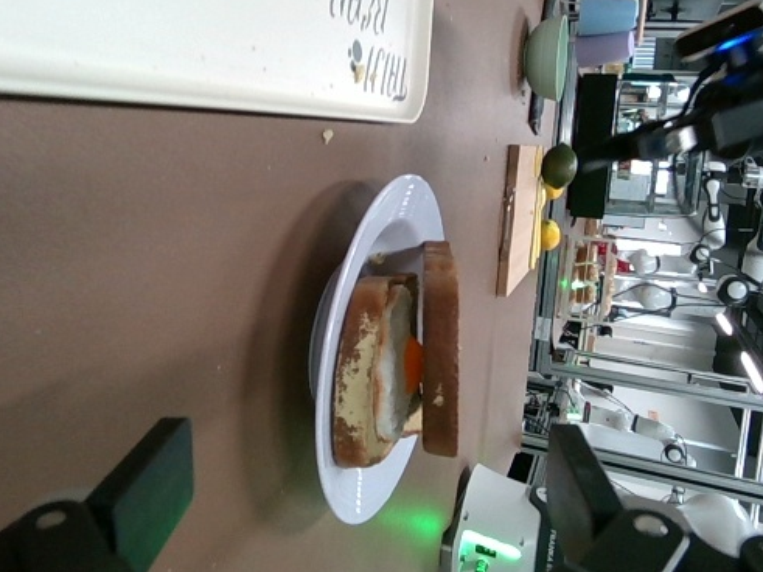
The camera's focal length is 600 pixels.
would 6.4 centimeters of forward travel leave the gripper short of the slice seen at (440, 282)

yes

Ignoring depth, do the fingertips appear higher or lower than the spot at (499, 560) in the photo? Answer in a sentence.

In the photo, the fingertips appear higher than the spot at (499, 560).

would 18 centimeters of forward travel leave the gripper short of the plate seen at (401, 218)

yes

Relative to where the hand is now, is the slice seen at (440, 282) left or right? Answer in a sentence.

In the photo, the slice seen at (440, 282) is found to the right of the gripper.

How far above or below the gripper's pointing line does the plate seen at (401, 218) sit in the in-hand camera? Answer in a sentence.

In the end effector's frame, the plate seen at (401, 218)'s up/down displacement from the approach line is 4.7 centimeters up.

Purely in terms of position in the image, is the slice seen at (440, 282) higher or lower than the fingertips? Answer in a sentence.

In the image, the slice seen at (440, 282) appears higher than the fingertips.

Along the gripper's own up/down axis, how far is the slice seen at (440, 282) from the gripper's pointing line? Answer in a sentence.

The up/down offset of the slice seen at (440, 282) from the tool axis, in the end effector's frame, is 1.8 centimeters up.

